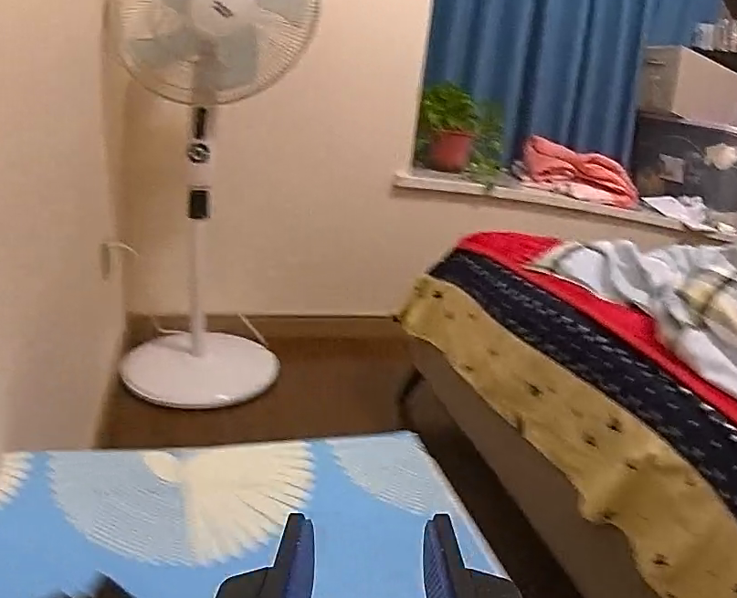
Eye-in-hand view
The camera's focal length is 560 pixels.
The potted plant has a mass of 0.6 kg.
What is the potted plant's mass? 0.6 kg
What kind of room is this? a bedroom
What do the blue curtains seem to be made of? fabric
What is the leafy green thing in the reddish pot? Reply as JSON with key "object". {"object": "potted plant"}
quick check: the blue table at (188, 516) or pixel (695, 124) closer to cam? the blue table at (188, 516)
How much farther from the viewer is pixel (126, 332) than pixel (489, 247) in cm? 35 cm
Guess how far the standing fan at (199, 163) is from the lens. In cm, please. 119 cm
